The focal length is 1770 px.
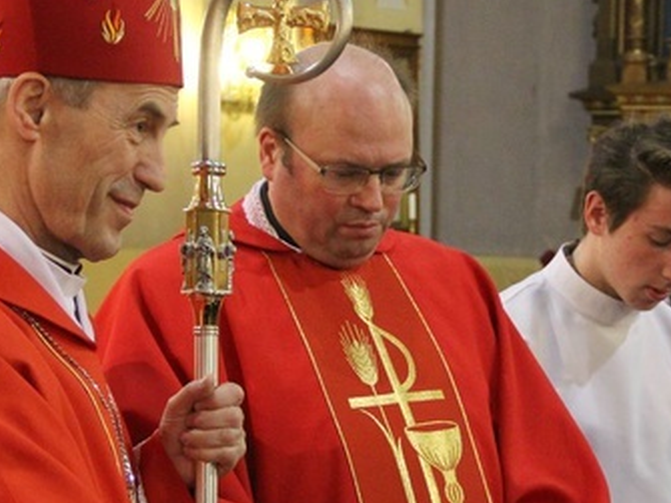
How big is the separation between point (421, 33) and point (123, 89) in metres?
8.97

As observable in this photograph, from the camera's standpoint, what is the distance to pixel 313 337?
2841 mm

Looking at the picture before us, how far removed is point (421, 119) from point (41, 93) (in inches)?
387

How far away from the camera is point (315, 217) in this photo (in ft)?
9.35

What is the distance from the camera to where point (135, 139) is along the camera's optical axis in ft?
7.39

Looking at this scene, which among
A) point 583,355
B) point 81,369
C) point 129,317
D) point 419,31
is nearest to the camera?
point 81,369

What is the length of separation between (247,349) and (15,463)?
841 millimetres

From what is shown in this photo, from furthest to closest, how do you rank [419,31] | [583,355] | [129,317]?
1. [419,31]
2. [583,355]
3. [129,317]

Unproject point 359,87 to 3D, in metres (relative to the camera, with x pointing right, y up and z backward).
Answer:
(0.04, 0.26, -2.80)

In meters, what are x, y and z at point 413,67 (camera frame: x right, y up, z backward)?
(0.49, 1.15, -11.14)

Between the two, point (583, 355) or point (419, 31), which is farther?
point (419, 31)

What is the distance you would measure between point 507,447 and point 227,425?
0.66 meters

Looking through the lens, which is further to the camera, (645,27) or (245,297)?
(645,27)

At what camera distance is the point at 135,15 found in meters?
2.31

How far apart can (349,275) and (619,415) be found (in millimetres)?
639

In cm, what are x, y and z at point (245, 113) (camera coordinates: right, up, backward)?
(-44, 68, -892)

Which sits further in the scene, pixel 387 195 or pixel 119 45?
pixel 387 195

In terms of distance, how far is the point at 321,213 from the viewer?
2838 millimetres

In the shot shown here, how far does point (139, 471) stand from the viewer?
2.48 meters

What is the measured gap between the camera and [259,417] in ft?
8.94

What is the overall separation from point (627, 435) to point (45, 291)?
54.8 inches

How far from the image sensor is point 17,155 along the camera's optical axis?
2.22m

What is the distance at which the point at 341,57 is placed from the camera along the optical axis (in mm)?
2803
